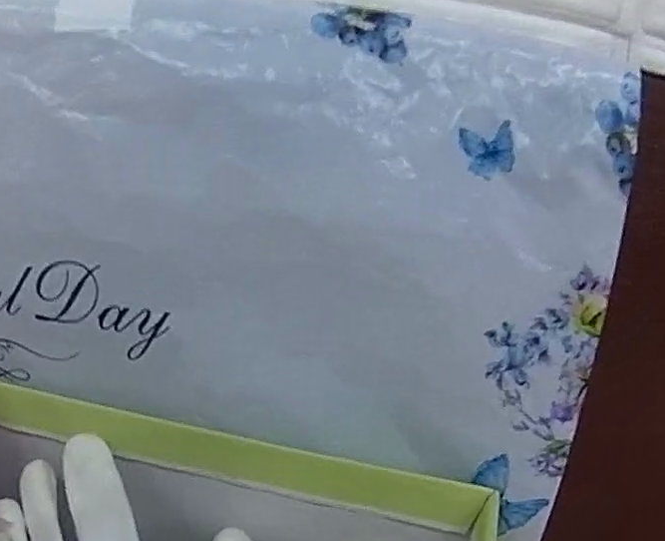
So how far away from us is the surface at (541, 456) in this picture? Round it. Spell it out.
Twenty-six centimetres.
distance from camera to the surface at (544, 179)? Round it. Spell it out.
Twenty-three centimetres.
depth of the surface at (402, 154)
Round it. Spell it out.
Twenty-four centimetres.
